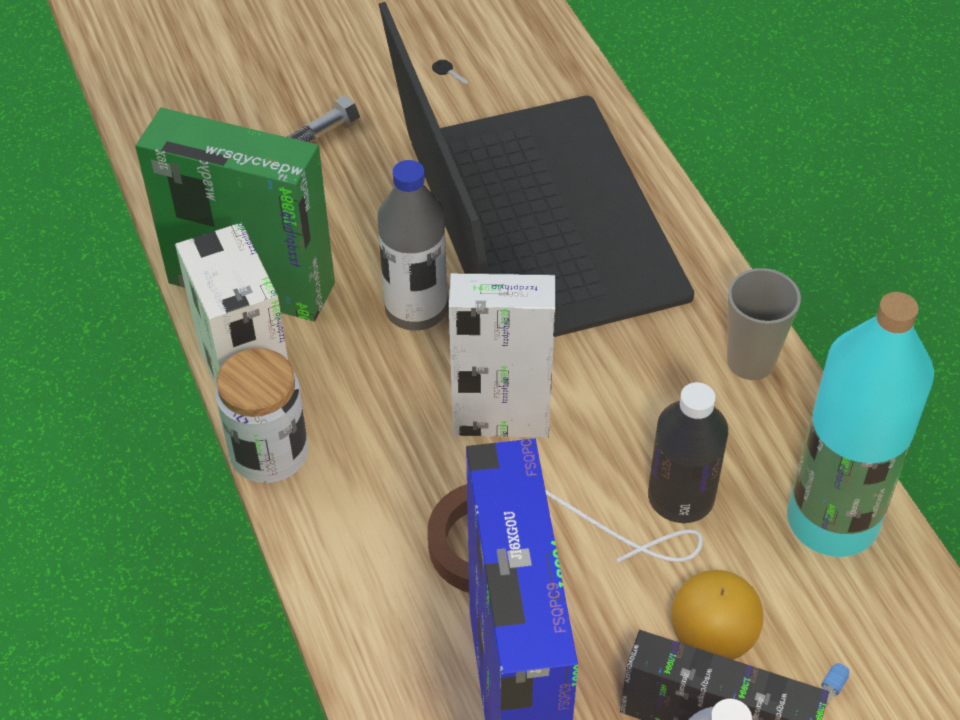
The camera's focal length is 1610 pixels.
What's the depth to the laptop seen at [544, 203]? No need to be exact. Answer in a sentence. The laptop seen at [544, 203] appears at a camera distance of 1.8 metres.
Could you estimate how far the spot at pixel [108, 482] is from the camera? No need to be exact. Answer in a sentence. From the viewpoint of this photo, the spot at pixel [108, 482] is 2.6 metres away.
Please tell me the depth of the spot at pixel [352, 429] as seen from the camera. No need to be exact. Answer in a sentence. The distance between the lens and the spot at pixel [352, 429] is 1.6 metres.
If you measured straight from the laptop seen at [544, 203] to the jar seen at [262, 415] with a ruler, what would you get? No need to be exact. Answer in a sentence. The segment joining the laptop seen at [544, 203] and the jar seen at [262, 415] has a length of 0.5 metres.
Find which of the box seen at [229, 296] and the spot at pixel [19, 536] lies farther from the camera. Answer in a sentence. Comparing how far the box seen at [229, 296] and the spot at pixel [19, 536] are from the camera, the farther is the spot at pixel [19, 536].
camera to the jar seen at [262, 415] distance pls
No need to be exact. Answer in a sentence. The photo places the jar seen at [262, 415] at a depth of 1.5 metres.
